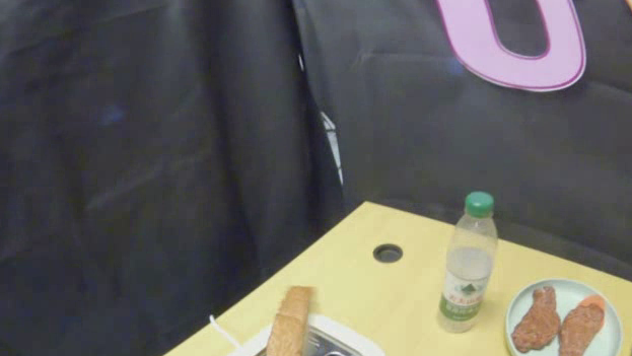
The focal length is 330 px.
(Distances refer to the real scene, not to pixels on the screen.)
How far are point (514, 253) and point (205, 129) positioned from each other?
2.133ft

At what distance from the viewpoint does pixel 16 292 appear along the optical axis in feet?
1.320

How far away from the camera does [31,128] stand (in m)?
0.422

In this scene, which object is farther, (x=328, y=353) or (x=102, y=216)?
(x=102, y=216)

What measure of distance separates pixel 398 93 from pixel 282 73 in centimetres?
26.2

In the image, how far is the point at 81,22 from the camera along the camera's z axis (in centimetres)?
44.9

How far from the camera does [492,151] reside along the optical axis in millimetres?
601

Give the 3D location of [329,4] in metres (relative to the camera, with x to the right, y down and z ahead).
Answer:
(0.042, -0.474, 0.683)

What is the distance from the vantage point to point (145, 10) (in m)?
0.528

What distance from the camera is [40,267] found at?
44.1 cm

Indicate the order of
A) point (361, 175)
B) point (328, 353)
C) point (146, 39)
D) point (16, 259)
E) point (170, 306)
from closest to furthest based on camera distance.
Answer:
point (328, 353) < point (16, 259) < point (146, 39) < point (170, 306) < point (361, 175)

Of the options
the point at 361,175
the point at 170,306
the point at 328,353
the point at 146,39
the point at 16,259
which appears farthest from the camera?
the point at 361,175

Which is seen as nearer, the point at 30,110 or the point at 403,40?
the point at 30,110

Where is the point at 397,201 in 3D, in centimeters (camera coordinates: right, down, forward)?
(19.6, 5.9, 78.7)

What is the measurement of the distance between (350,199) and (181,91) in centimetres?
52.0

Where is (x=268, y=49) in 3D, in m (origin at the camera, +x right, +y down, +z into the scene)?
(-0.099, -0.345, 0.711)

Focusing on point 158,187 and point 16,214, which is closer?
point 16,214

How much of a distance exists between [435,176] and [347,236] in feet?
0.825

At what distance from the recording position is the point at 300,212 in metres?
0.819

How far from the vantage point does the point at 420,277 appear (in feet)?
1.656

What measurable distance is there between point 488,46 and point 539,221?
1.322ft

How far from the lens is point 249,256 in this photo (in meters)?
0.740

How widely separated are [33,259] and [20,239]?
5.1 cm
